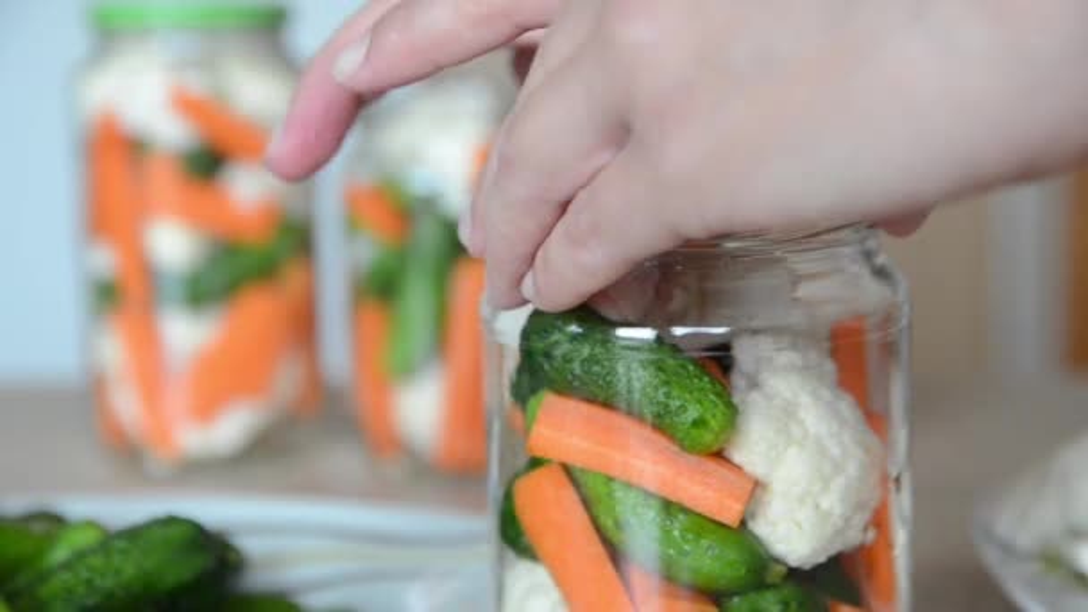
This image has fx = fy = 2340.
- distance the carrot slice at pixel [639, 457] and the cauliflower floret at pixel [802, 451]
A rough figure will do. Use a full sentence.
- Going straight from the carrot slice at pixel [639, 457] to the cauliflower floret at pixel [802, 451] covers 38mm.
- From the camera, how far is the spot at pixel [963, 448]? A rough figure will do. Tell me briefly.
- The spot at pixel [963, 448] sits 993mm from the camera.
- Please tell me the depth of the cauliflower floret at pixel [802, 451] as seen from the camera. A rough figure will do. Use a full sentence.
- The image puts the cauliflower floret at pixel [802, 451] at a depth of 548mm.
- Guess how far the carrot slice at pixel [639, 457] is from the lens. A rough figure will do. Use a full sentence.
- The camera is separated from the carrot slice at pixel [639, 457] by 546mm.
